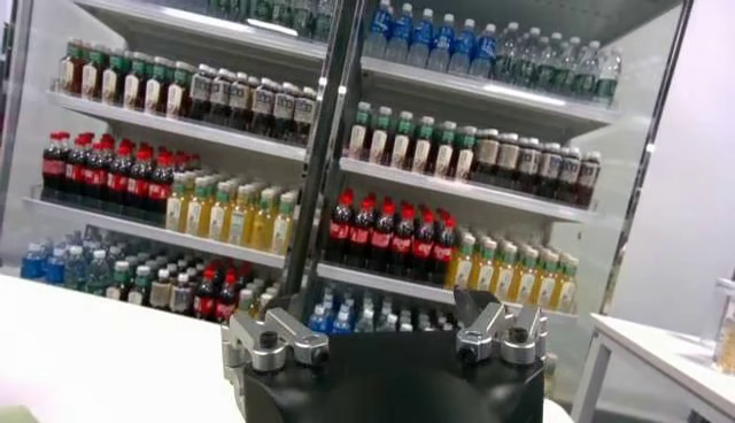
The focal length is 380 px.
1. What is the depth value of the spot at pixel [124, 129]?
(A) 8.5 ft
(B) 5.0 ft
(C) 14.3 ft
B
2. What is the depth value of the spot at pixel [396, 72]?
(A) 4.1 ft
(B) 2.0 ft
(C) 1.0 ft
A
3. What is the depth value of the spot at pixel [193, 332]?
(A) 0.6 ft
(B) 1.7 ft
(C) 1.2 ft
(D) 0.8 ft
B
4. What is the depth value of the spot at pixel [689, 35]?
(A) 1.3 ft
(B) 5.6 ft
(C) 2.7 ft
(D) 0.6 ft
B
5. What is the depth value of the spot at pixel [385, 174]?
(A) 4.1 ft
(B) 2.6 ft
A
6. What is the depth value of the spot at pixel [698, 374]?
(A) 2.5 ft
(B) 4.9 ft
A
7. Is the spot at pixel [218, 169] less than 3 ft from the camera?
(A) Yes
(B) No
B
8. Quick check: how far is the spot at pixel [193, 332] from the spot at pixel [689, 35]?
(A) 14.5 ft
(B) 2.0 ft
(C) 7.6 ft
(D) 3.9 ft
C
